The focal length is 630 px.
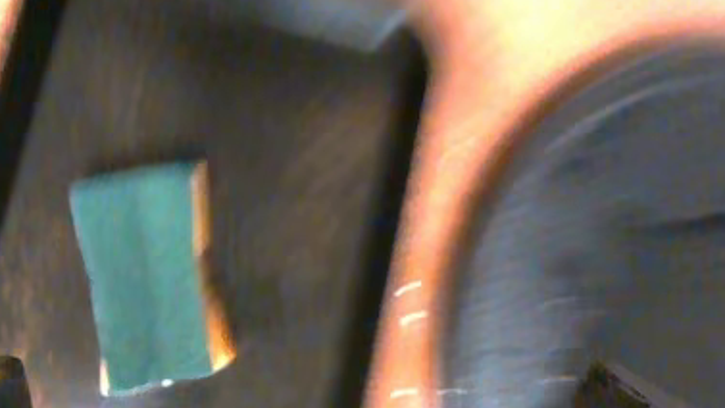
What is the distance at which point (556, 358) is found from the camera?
34.9 centimetres

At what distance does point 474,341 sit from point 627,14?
0.214m

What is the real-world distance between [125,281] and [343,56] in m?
0.160

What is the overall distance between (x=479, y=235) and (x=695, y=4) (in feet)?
0.670

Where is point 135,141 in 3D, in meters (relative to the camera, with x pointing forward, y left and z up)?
(0.301, 0.113, 0.031)

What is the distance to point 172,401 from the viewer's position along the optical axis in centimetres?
29.7

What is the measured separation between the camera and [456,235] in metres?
0.342

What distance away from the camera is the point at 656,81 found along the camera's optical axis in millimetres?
373

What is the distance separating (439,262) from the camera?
33.9 centimetres

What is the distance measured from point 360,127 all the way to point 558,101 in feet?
0.388

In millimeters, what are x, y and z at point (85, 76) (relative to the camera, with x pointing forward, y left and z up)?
(298, 138, 64)

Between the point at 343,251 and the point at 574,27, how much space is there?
189mm

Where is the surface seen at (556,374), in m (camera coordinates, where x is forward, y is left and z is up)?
(0.348, -0.102, -0.090)

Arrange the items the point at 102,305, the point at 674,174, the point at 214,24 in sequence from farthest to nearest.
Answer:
the point at 674,174 > the point at 214,24 > the point at 102,305

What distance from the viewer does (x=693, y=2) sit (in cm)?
39.3

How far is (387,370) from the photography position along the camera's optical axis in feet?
1.073

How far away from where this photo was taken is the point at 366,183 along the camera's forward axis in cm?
33.0

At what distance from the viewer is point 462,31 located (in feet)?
1.156

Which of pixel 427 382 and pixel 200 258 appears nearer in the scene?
pixel 200 258

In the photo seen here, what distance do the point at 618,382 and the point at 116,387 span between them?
23.7cm

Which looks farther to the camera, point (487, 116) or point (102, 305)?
point (487, 116)

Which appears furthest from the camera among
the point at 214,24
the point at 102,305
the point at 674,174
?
the point at 674,174

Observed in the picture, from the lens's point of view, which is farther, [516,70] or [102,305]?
[516,70]
